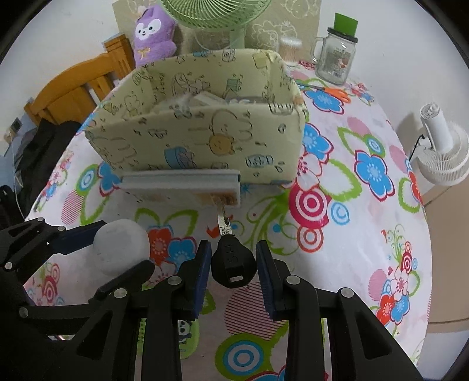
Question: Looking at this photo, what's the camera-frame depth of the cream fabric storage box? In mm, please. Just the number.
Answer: 129

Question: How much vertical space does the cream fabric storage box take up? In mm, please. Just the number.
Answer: 100

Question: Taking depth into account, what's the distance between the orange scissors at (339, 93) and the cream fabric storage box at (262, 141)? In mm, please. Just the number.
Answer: 321

